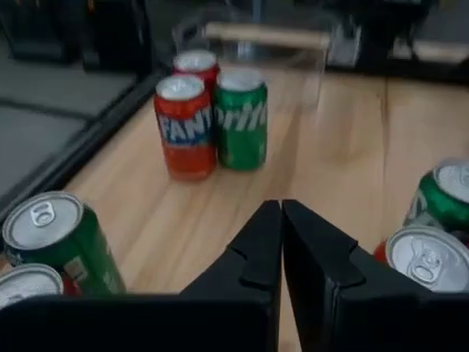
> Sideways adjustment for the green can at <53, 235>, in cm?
14.2 centimeters to the left.
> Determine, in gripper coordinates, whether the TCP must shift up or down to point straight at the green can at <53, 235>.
Down.
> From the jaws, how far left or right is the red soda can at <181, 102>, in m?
0.079 meters to the left.
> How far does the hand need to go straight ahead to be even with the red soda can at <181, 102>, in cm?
28.6 centimeters.
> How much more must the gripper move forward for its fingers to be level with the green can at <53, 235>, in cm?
11.6 centimeters.
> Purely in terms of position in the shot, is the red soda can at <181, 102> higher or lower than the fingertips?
Higher.
